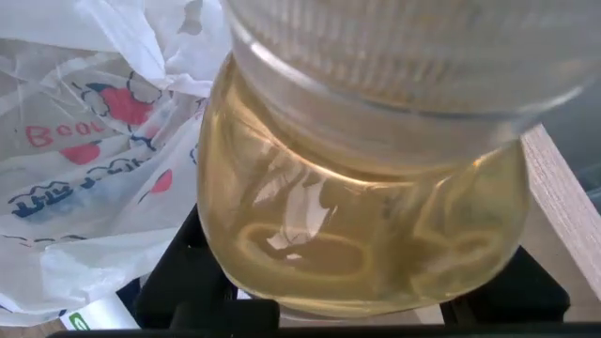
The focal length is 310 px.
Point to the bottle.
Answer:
[357,189]

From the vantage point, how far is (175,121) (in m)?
0.295
